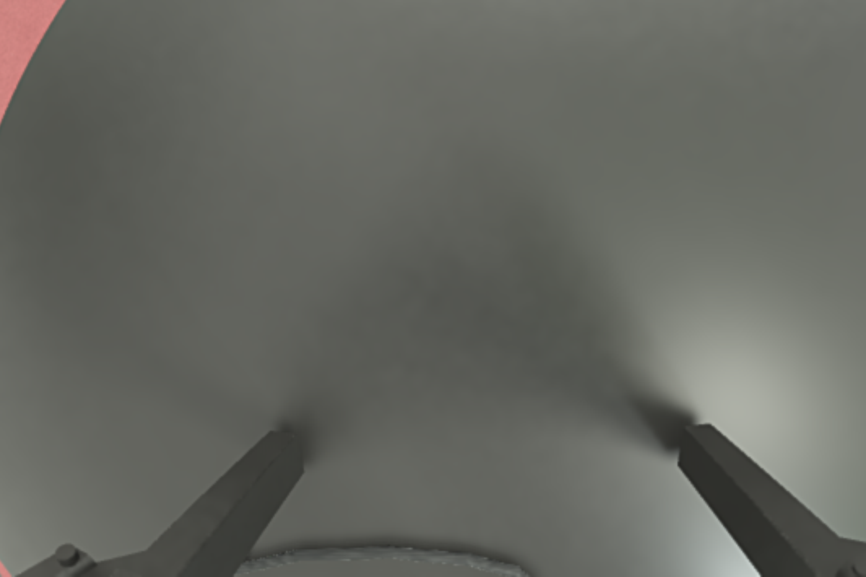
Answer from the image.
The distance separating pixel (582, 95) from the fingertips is 89 mm.
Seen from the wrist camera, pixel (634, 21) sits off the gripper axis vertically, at 108 mm up.
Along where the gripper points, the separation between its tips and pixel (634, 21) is 7 mm.
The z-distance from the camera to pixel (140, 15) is 83 mm.
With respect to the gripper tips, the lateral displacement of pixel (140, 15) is 112 mm left.
